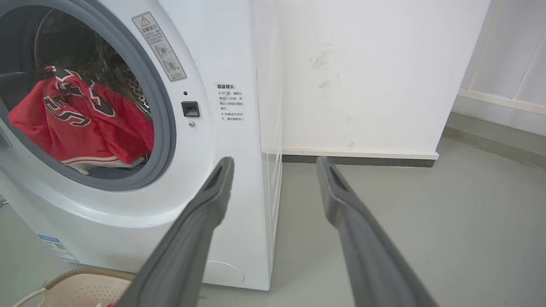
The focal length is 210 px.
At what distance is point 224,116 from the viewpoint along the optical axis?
10.84 inches

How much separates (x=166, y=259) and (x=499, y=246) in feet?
3.06

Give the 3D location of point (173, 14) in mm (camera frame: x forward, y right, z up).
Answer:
(221, -105, 145)

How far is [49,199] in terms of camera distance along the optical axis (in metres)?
0.42

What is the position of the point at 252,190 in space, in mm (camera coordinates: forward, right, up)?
(338, -31, -64)

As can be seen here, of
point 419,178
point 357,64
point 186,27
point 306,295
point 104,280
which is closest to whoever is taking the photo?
point 186,27

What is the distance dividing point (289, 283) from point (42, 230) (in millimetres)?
638

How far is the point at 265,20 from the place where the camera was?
0.30 m

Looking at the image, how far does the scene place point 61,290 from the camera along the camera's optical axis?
0.41m

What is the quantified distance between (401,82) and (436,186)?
441 millimetres

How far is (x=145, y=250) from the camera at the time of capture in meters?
0.47

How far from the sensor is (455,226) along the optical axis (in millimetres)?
670

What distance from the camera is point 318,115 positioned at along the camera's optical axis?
2.954 feet

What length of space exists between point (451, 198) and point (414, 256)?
35.2cm

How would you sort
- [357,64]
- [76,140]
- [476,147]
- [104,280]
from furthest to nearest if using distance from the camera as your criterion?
1. [476,147]
2. [357,64]
3. [104,280]
4. [76,140]

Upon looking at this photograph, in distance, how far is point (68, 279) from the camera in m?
0.42

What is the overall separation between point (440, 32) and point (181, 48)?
85.7 cm

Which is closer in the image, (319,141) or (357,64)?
(357,64)

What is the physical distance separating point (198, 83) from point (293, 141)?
73.3cm

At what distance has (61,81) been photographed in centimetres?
28.5

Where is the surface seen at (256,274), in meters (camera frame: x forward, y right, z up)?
(0.476, -0.036, -0.282)

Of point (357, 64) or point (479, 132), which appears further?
point (479, 132)

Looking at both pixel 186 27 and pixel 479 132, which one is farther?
pixel 479 132
